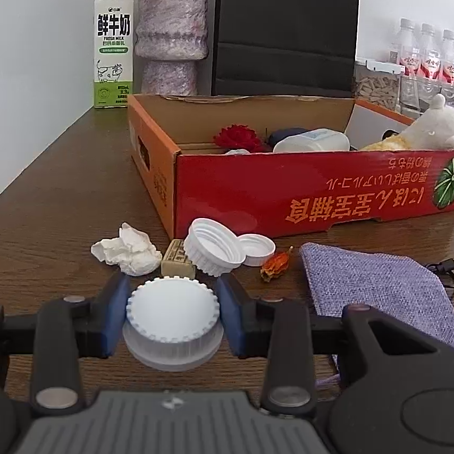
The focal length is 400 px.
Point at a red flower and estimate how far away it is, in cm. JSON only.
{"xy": [235, 136], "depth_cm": 45.1}
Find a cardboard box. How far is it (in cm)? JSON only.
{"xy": [267, 194], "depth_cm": 27.7}
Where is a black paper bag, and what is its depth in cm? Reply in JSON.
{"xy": [285, 26], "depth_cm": 64.3}
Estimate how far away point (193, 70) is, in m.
0.700
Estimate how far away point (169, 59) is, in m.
0.665
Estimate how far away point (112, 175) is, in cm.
41.5
